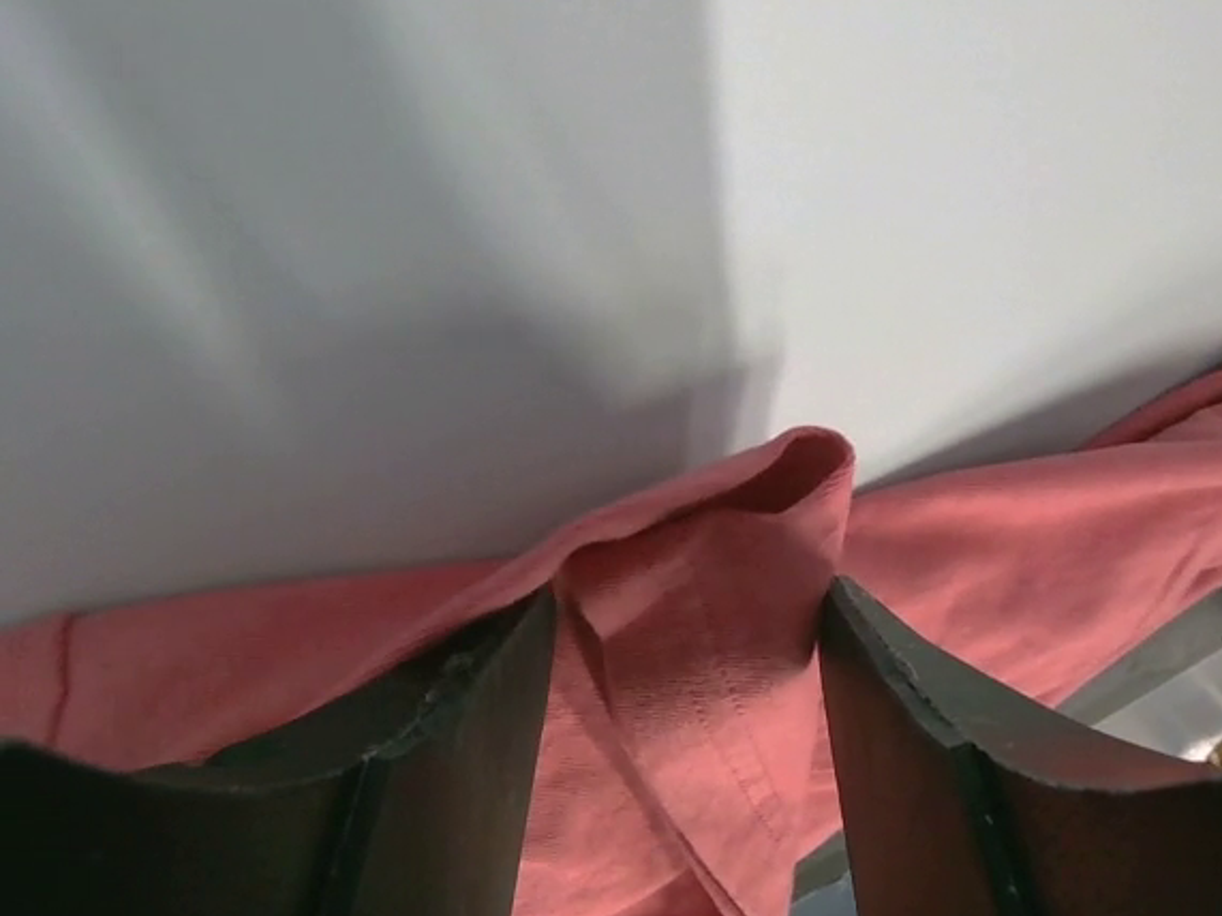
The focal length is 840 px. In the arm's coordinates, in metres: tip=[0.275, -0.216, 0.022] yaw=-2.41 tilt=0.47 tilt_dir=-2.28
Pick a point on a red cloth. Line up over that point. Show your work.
Red cloth: at (681, 795)
Spot straight below the gripper: (681, 596)
Gap right in the picture: about -0.011 m
Gap up in the picture: about -0.025 m
Picture right, in the arm's axes = (cos(yaw), sin(yaw)) = (cos(-2.41), sin(-2.41)) = (-0.744, -0.668)
Picture up, in the arm's axes = (-sin(yaw), cos(yaw)) = (0.668, -0.744)
Move = gap right * picture right + gap up * picture up = -0.011 * (-0.744, -0.668) + (-0.025) * (0.668, -0.744) = (-0.009, 0.026) m
Target = tip + move = (0.275, -0.216) + (-0.009, 0.026) = (0.266, -0.190) m
Length of the move = sqrt((-0.009)^2 + 0.026^2) = 0.028 m
Lined up already (within 0.02 m)? 0.028 >= 0.02, so no
